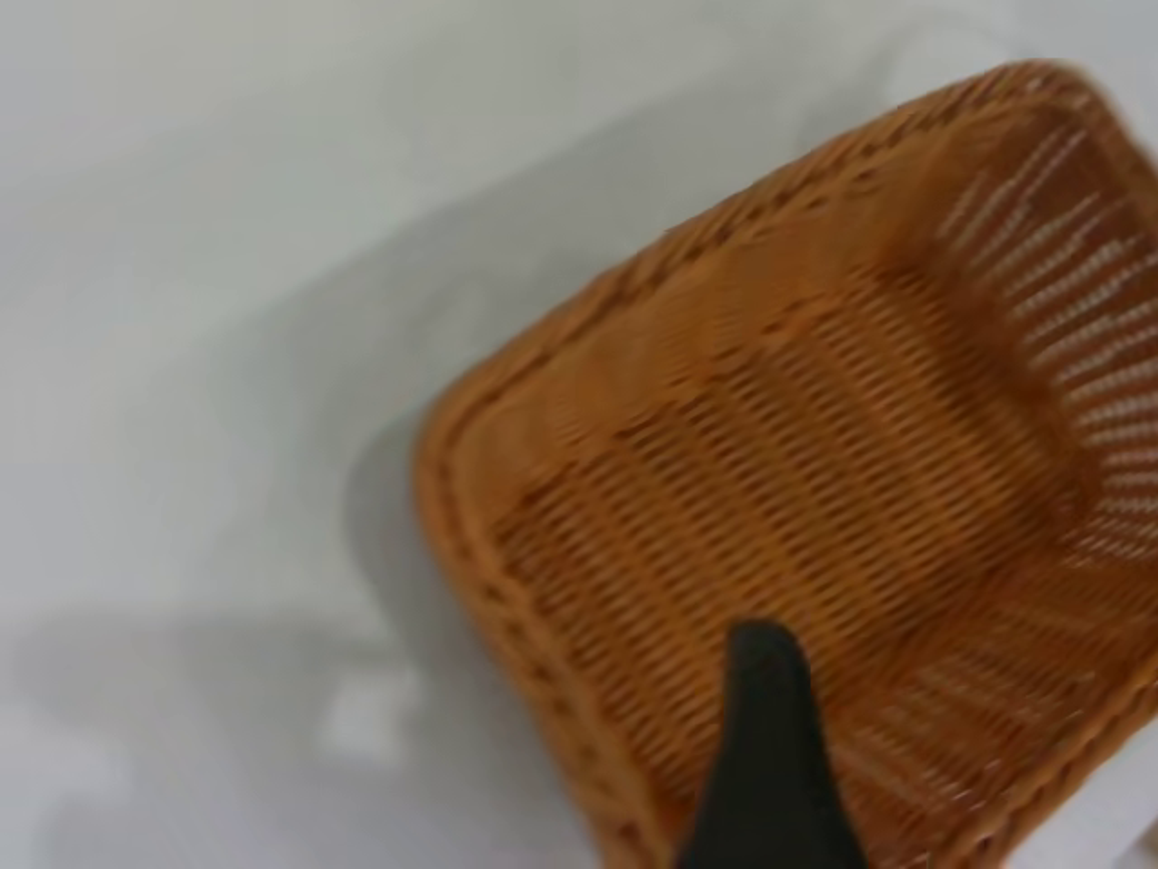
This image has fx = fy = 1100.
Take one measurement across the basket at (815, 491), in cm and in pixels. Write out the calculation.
Real size ≈ 21.0 cm
Edges: (709, 210), (1047, 815)
Apparent size = √((1047 - 709)² + (815 - 210)²) = 693 px
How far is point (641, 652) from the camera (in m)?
0.385
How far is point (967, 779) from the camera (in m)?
0.349
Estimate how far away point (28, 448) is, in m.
0.352
